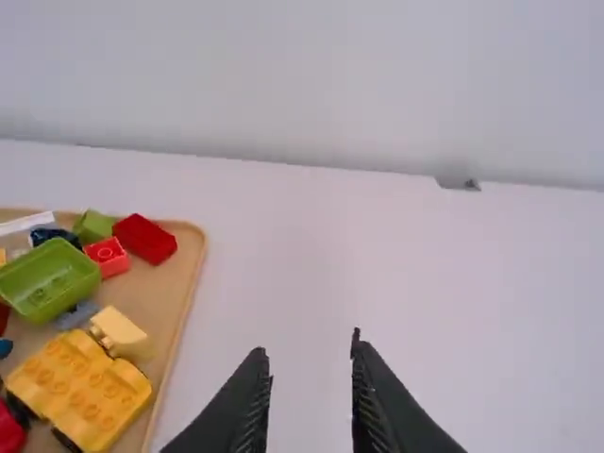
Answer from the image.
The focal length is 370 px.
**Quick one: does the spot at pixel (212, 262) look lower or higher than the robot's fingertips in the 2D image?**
Higher.

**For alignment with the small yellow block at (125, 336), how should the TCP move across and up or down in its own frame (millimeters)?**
Left 146 millimeters; down 129 millimeters.

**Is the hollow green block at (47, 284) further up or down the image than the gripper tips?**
Up.

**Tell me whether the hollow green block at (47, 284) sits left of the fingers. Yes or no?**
Yes.

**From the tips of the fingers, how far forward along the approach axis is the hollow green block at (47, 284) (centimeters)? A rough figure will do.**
Approximately 19 centimeters.

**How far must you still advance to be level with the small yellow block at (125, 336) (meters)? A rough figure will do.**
Approximately 0.15 meters.

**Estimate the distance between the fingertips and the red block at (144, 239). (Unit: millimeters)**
Approximately 335 millimeters.

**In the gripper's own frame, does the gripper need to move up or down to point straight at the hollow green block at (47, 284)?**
Down.

